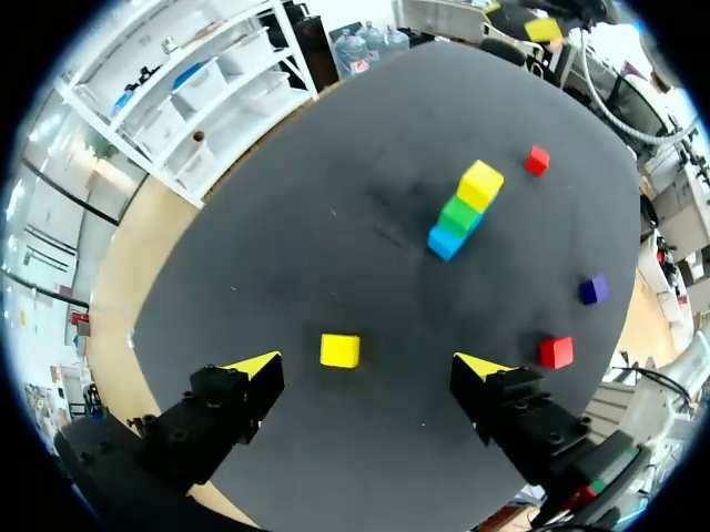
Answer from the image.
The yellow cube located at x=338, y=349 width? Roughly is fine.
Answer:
around 4 cm
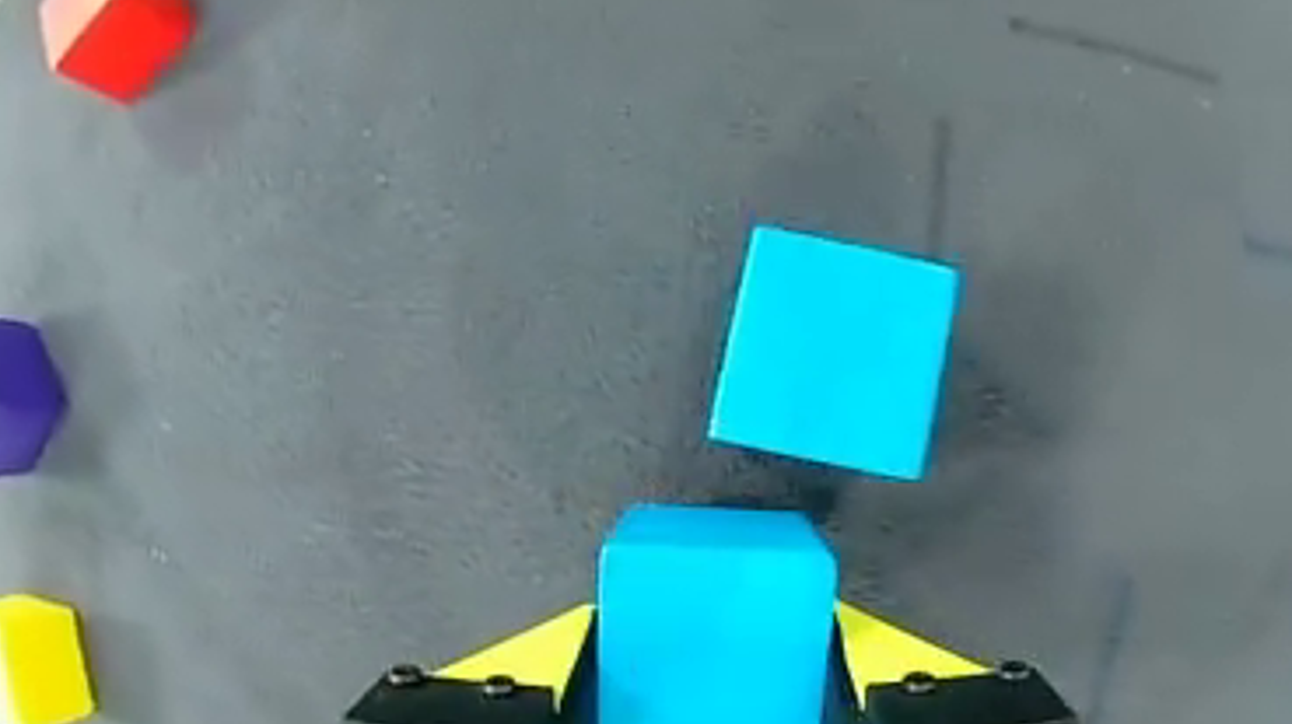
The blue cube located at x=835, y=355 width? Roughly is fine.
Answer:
around 3 cm
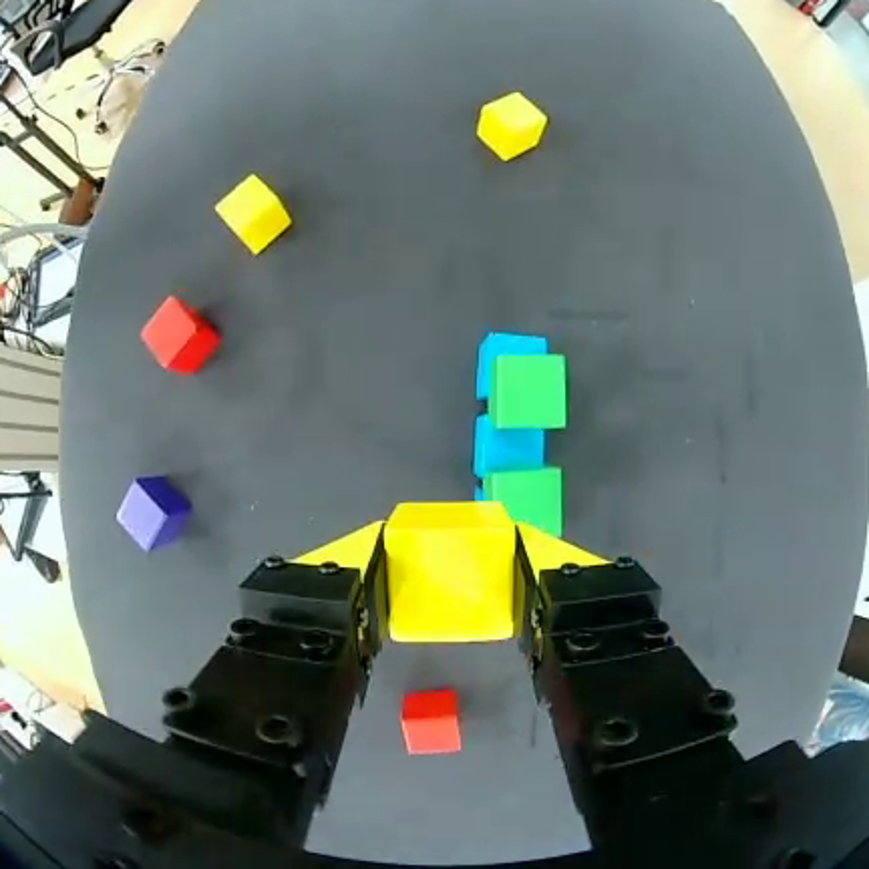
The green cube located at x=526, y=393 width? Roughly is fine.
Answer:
around 3 cm
